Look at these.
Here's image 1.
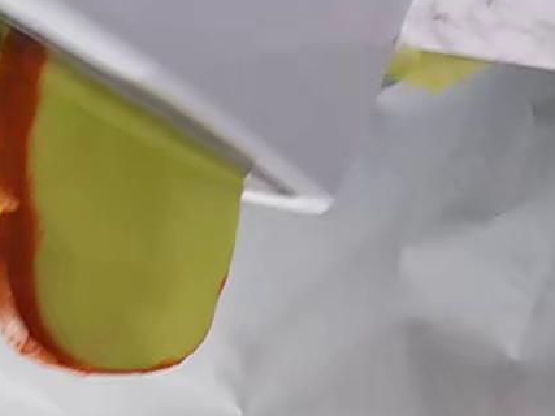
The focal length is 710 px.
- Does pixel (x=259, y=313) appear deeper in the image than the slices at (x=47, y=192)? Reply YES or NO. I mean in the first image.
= YES
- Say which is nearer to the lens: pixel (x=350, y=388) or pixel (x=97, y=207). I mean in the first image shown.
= pixel (x=97, y=207)
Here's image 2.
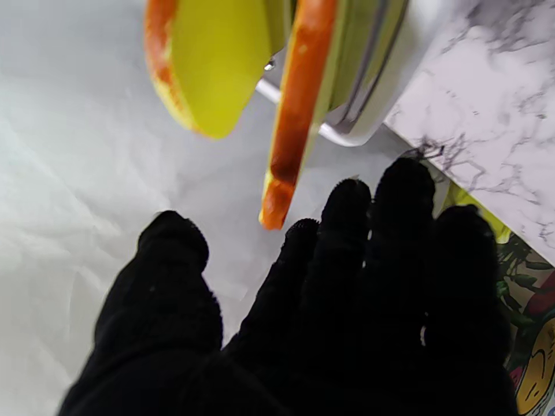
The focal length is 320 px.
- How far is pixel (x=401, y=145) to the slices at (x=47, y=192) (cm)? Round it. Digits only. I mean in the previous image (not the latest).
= 72
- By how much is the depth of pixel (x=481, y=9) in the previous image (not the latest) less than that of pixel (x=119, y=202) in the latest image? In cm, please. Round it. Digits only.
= 27
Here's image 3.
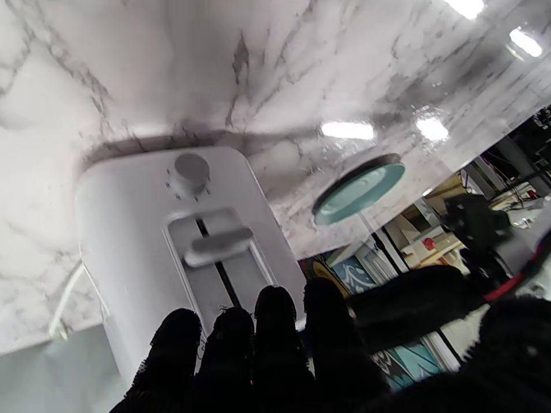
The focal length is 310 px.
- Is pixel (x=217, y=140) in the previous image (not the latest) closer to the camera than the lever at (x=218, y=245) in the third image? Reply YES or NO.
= NO
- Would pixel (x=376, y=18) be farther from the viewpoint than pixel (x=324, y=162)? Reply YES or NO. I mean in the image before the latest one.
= NO
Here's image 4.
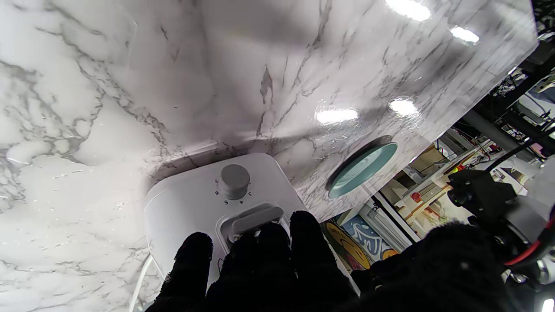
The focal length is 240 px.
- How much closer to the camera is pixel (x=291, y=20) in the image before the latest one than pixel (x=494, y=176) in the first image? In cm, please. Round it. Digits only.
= 62
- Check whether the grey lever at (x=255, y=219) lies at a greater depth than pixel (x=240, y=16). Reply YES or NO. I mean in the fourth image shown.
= YES
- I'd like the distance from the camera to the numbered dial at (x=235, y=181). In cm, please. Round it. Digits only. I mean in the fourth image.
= 19
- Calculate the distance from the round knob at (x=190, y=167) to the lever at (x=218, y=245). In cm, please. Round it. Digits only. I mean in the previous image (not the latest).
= 6
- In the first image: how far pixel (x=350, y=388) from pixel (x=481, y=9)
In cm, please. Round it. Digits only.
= 48
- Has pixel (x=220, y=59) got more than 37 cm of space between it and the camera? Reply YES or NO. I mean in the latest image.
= NO
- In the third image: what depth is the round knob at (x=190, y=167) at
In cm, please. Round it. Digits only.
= 21
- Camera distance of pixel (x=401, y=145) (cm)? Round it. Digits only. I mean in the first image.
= 86
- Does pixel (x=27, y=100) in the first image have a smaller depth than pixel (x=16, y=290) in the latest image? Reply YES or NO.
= YES
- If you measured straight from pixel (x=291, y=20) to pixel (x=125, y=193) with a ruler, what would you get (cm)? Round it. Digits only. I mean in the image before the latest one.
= 16
